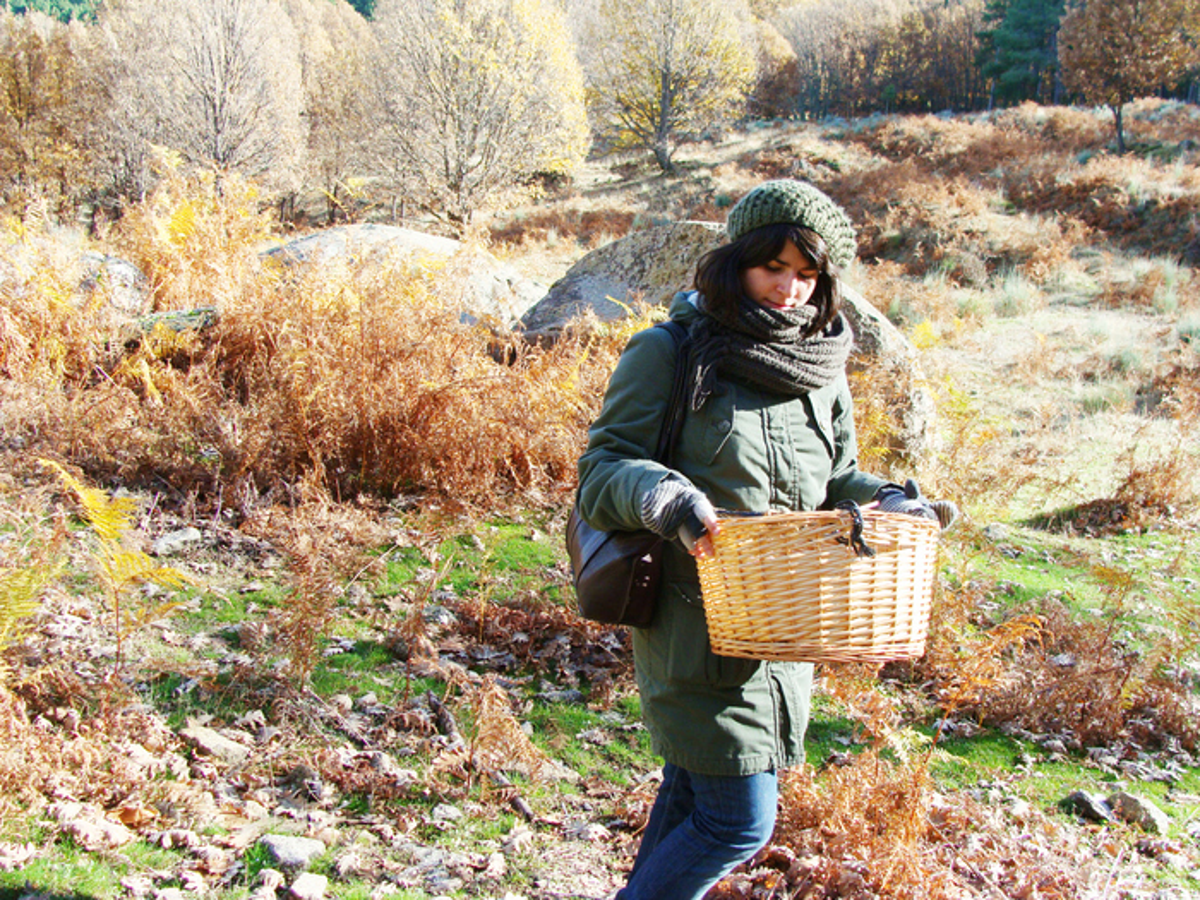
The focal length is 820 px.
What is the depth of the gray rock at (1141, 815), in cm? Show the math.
Edges: (1107, 799), (1168, 826)
True size ~ 26.7 cm
Apparent size = sqrt((1168 - 1107)**2 + (826 - 799)**2) = 67 px
Depth = focal length * true size / apparent size = 820 * 26.7 / 67 = 326.8 cm
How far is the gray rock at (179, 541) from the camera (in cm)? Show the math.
Edges: (151, 550), (201, 533)
True size ~ 28.6 cm
Apparent size = sqrt((201 - 151)**2 + (550 - 533)**2) = 53 px
Depth = focal length * true size / apparent size = 820 * 28.6 / 53 = 442.5 cm
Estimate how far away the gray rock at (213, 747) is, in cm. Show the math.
Edges: (183, 728), (244, 759)
True size ~ 24.7 cm
Apparent size = sqrt((244 - 183)**2 + (759 - 728)**2) = 68 px
Depth = focal length * true size / apparent size = 820 * 24.7 / 68 = 297.9 cm
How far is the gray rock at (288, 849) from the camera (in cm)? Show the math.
Edges: (259, 842), (325, 849)
True size ~ 20.1 cm
Apparent size = sqrt((325 - 259)**2 + (849 - 842)**2) = 66 px
Depth = focal length * true size / apparent size = 820 * 20.1 / 66 = 249.7 cm
